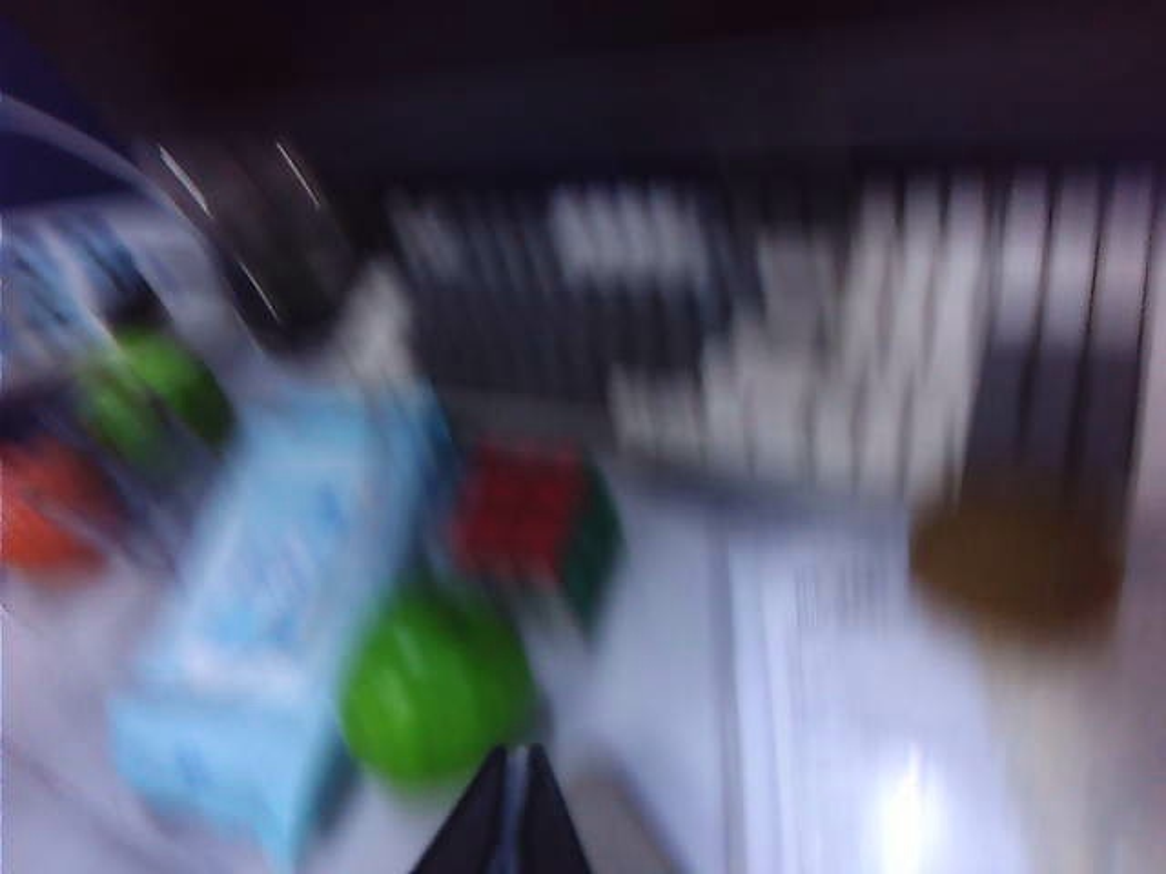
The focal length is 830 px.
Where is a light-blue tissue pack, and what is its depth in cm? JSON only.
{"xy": [225, 729], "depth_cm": 38.0}
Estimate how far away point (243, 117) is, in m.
0.376
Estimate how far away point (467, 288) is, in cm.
50.4
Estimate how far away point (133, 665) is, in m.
0.475
